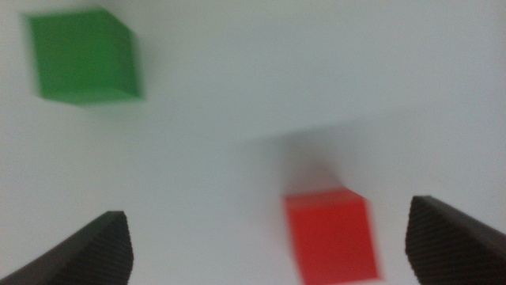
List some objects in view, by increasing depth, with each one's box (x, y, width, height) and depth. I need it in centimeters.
1. green cube: [28, 10, 113, 94], 20.7 cm
2. red cube: [285, 188, 95, 97], 20.8 cm

